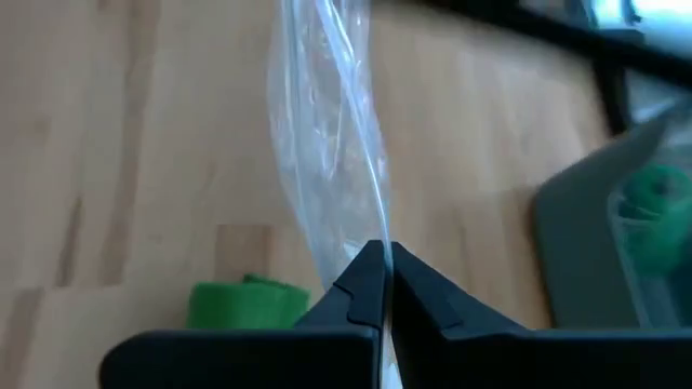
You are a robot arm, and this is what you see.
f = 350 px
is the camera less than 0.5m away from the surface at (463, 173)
yes
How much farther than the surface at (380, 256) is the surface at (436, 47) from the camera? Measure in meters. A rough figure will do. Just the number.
0.23
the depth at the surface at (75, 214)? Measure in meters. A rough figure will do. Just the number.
0.18
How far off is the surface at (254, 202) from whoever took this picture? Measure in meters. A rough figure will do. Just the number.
0.22
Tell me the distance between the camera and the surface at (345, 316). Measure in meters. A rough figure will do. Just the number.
0.06
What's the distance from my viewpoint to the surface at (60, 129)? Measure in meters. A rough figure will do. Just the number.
0.19
